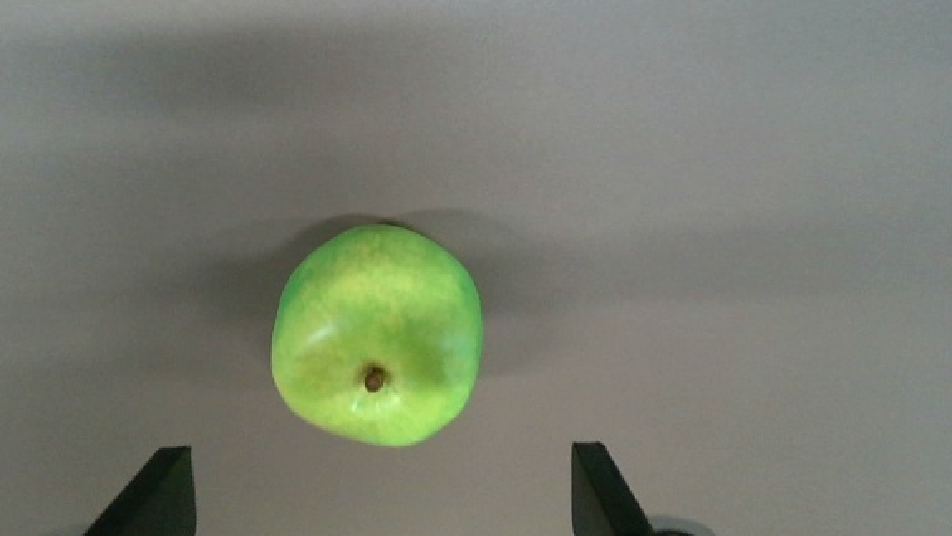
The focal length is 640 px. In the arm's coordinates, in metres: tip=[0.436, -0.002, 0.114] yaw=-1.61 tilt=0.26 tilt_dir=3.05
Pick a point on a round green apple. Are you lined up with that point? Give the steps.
Round green apple: pixel (377, 334)
Spot straight below the gripper: (392, 344)
Offset right in the image ≈ -0.005 m
Offset up in the image ≈ 0.004 m
Image right, in the arm's axes = (cos(yaw), sin(yaw)) = (cos(-1.61), sin(-1.61)) = (-0.039, -0.999)
Image up, in the arm's axes = (-sin(yaw), cos(yaw)) = (0.999, -0.039)
Move = offset right · image right + offset up · image up = -0.005 · (-0.039, -0.999) + 0.004 · (0.999, -0.039) = (0.004, 0.005) m
Goal = tip + move = (0.436, -0.002) + (0.004, 0.005) = (0.440, 0.003) m
Distance to move = √(0.004² + 0.005²) = 0.006 m
Lined up (within 0.02 m)? 0.006 < 0.02, so yes
